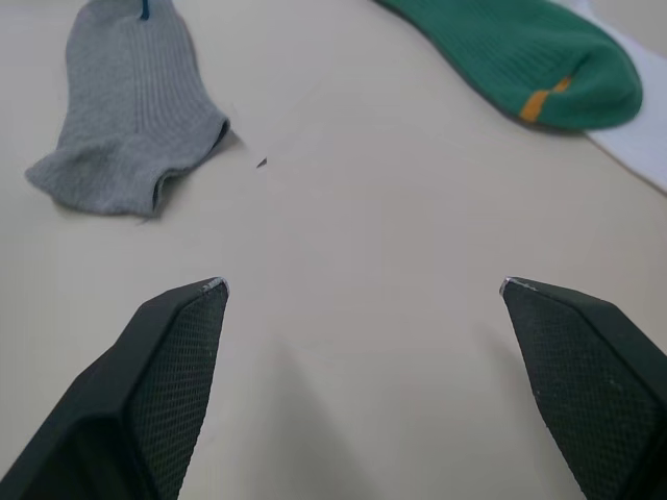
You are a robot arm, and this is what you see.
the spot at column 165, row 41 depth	0.249 meters
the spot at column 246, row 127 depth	0.206 meters
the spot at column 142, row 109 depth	0.214 meters
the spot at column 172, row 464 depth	0.067 meters
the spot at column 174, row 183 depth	0.189 meters
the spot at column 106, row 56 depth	0.244 meters
